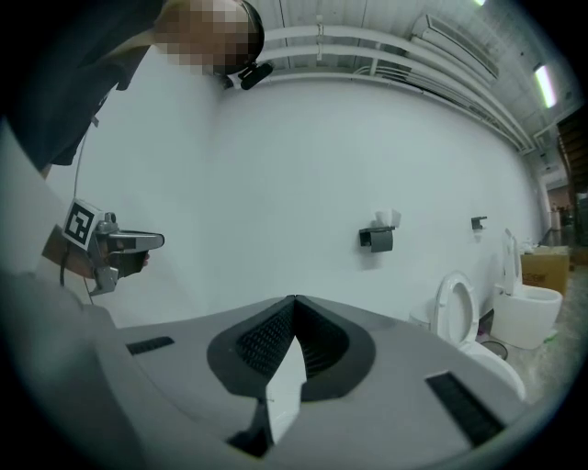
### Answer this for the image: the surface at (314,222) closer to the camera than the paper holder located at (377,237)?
nope

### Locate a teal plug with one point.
There isn't a teal plug in this view.

